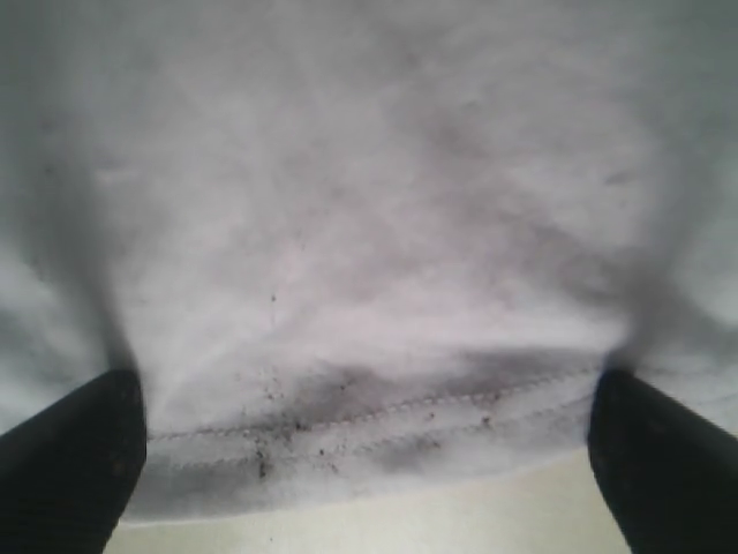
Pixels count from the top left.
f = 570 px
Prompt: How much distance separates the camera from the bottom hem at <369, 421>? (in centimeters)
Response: ~12.1 cm.

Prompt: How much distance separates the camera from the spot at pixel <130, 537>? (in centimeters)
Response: ~13.5 cm.

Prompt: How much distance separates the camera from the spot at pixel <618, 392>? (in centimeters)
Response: ~11.0 cm.

